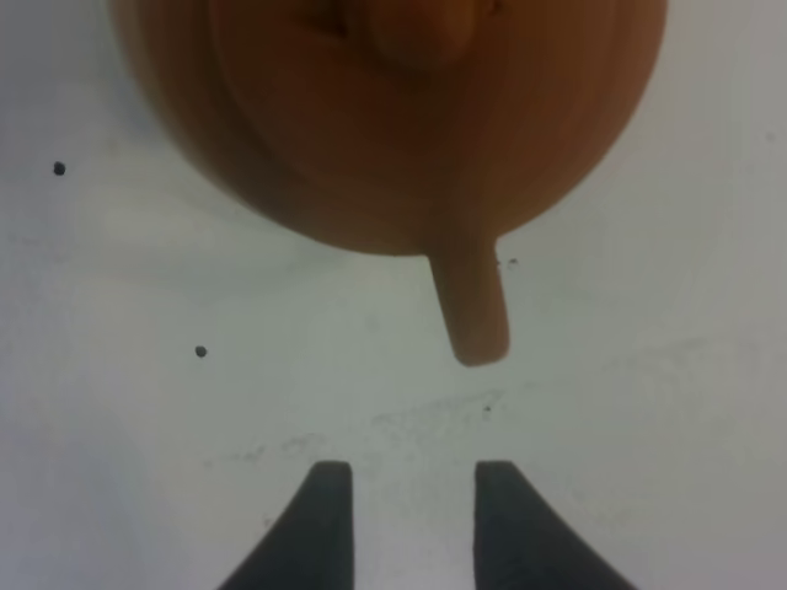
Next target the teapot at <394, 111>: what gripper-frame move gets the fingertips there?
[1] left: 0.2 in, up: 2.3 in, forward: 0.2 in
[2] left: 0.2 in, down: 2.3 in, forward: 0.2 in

1

